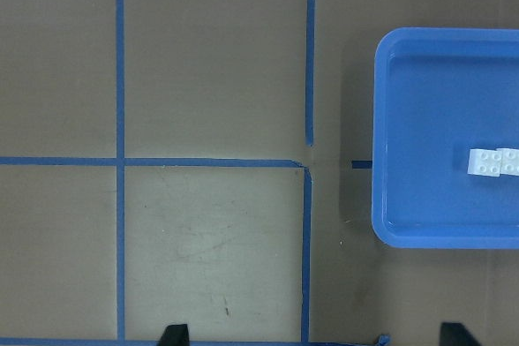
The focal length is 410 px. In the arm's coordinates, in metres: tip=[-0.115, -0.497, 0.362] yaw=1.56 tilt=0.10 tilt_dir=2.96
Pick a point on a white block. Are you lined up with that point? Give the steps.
White block: pixel (485, 161)
Where the gripper would land: (292, 222)
Gap right in the image ≈ 0.240 m
Gap up in the image ≈ 0.072 m
Image right, in the arm's axes = (cos(yaw), sin(yaw)) = (cos(1.56), sin(1.56)) = (0.011, 1.000)
Image up, in the arm's axes = (-sin(yaw), cos(yaw)) = (-1.000, 0.011)
Move = gap right · image right + gap up · image up = 0.240 · (0.011, 1.000) + 0.072 · (-1.000, 0.011) = (-0.069, 0.241) m
Target = tip + move = (-0.115, -0.497) + (-0.069, 0.241) = (-0.184, -0.256) m
Length of the move = √((-0.069)² + 0.241²) = 0.251 m
Lined up (within 0.02 m)? 0.251 ≥ 0.02, so no
